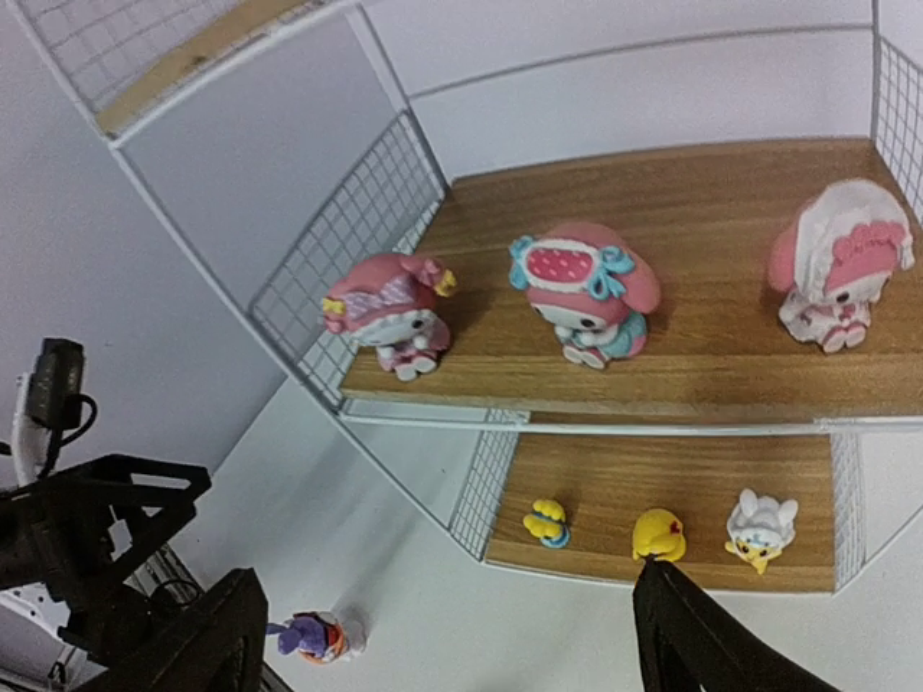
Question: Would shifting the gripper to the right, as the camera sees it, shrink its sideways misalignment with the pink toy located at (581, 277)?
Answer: Yes

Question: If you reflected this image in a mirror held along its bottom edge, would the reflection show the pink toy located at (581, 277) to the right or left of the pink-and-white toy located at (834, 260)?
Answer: Left

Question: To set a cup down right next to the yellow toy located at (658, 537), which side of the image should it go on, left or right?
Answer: Right

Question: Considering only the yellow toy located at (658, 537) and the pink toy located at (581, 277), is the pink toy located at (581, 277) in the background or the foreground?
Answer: The foreground

